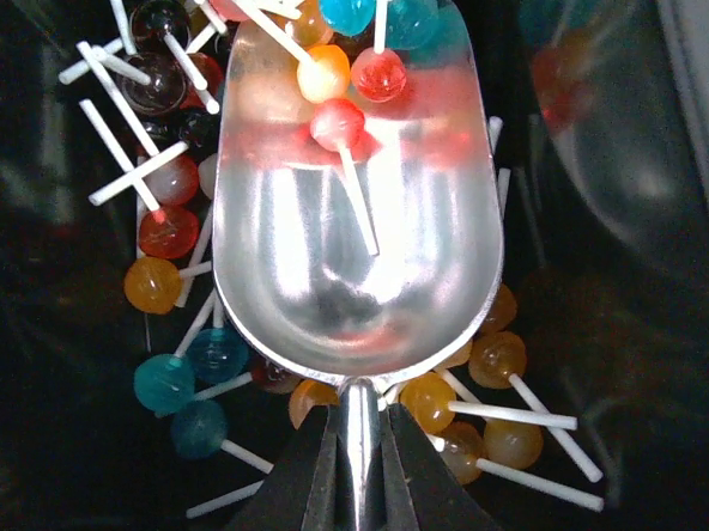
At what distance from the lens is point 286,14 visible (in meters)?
0.12

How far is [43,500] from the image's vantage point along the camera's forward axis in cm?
8.8

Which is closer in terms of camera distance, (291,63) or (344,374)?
(344,374)

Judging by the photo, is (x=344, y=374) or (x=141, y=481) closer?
(x=344, y=374)

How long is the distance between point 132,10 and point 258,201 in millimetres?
65

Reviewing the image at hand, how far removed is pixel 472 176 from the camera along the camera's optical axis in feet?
0.32

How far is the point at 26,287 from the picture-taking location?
0.09 meters

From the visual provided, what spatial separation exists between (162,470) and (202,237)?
0.07 m

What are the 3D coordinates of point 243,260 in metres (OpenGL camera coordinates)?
(-0.023, 0.001, -0.097)

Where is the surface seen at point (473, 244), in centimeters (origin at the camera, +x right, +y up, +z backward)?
(2.4, 0.4, -9.4)

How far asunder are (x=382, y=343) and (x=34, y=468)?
2.72 inches

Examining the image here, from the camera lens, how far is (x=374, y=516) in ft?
0.23

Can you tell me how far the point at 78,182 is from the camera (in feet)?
0.36

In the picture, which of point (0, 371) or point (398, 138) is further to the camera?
point (398, 138)

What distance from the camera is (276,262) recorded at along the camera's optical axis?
101mm

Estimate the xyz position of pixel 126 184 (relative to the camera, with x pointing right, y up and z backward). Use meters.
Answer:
(-0.060, 0.021, -0.122)

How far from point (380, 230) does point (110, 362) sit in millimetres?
74

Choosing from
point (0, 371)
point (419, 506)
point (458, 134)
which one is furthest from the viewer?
point (458, 134)

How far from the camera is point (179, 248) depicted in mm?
128

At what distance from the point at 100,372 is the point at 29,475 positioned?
29mm

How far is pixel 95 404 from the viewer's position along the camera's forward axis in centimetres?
10.7

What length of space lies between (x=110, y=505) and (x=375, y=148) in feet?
0.34

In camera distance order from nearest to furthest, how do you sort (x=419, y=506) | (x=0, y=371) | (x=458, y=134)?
1. (x=419, y=506)
2. (x=0, y=371)
3. (x=458, y=134)
